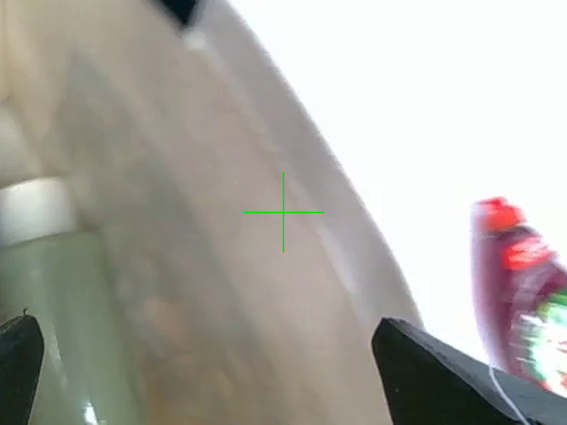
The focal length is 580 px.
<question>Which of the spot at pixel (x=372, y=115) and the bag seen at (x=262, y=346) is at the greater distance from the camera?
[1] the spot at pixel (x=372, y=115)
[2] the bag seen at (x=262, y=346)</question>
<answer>1</answer>
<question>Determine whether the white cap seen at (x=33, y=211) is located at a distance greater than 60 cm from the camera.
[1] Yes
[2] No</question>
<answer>2</answer>
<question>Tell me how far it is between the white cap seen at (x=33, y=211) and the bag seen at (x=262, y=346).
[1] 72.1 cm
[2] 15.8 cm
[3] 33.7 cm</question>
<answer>2</answer>
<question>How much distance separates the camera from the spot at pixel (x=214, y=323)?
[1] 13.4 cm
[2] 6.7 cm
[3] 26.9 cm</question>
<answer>3</answer>
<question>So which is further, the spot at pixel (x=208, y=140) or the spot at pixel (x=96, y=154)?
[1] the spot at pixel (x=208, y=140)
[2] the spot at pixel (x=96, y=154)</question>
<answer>2</answer>
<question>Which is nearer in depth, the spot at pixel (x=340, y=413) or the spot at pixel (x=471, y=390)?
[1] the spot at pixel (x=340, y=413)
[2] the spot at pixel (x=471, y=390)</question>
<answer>2</answer>
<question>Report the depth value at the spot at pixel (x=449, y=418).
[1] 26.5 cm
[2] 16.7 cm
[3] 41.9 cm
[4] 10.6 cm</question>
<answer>4</answer>
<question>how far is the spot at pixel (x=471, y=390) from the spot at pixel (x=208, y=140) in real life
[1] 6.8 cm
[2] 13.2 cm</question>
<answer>2</answer>
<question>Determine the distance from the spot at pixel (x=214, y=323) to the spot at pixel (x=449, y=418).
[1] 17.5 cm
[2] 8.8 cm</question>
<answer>1</answer>
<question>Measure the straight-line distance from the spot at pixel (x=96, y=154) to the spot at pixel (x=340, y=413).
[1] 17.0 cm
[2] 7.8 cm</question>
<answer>1</answer>
